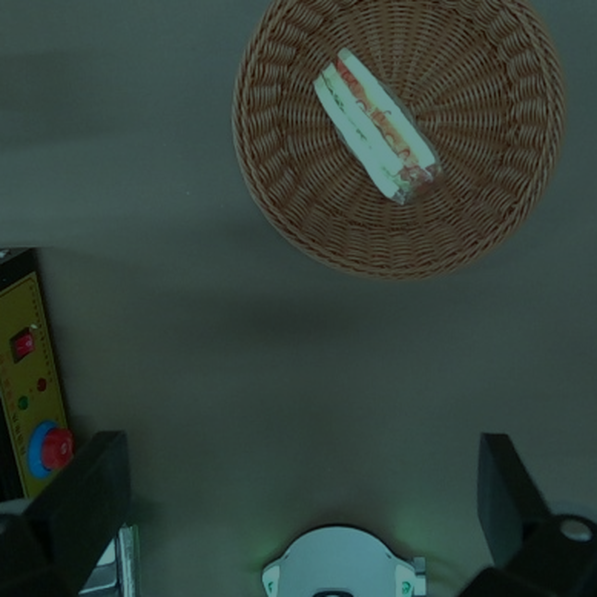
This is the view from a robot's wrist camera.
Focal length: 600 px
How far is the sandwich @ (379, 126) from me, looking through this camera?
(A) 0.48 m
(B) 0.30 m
(A) 0.48 m
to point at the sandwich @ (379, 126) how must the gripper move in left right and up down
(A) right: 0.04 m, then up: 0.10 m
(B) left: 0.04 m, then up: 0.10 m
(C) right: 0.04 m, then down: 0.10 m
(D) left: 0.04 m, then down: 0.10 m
(A) right: 0.04 m, then up: 0.10 m
